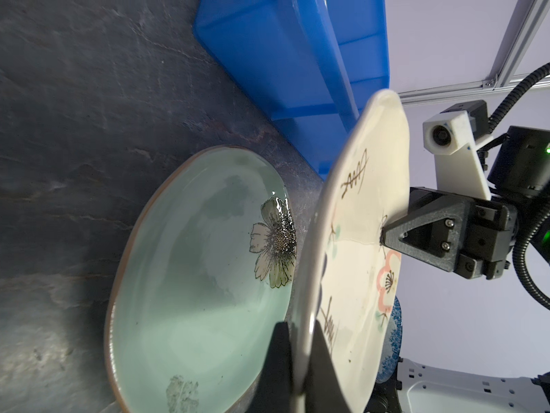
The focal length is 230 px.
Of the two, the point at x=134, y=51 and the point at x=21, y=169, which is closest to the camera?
The point at x=21, y=169, it seems.

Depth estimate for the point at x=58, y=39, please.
Roughly 11.2 centimetres from the viewpoint.

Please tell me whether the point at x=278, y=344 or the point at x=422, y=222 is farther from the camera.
The point at x=422, y=222 sits farther back.

